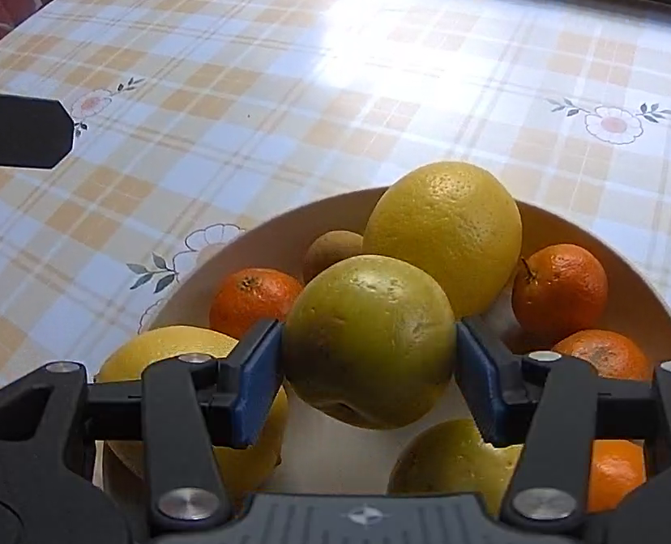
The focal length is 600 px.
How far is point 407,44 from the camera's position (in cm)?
35.4

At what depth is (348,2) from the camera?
39.8 centimetres

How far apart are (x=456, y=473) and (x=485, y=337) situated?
4.9 cm

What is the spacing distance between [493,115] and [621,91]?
7.7 cm

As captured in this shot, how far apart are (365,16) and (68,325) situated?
10.75 inches

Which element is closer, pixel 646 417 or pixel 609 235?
pixel 646 417

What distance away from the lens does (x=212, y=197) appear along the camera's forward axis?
0.967 feet

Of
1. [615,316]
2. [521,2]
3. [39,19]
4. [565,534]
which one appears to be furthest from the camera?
[39,19]

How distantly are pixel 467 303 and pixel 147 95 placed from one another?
0.263 metres

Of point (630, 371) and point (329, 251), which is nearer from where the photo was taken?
point (630, 371)

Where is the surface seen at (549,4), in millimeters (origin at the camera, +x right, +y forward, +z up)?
(146, 363, 179)

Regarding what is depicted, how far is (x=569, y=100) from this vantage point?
29.8 centimetres

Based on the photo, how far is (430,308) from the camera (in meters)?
0.123

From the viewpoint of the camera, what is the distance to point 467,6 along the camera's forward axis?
1.223 feet

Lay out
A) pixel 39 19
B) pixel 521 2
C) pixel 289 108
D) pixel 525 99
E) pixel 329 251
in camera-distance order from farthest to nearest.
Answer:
pixel 39 19 > pixel 521 2 > pixel 289 108 > pixel 525 99 > pixel 329 251

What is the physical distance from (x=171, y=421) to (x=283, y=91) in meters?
0.291

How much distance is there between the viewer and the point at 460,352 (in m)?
0.123

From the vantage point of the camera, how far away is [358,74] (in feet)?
1.114

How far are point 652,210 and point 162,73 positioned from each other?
1.016ft

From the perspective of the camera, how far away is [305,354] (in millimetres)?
124

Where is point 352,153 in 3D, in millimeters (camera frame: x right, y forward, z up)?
(8, 298, 59)

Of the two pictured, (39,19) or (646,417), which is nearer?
(646,417)

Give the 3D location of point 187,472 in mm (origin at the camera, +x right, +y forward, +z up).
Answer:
(-18, 68, -24)
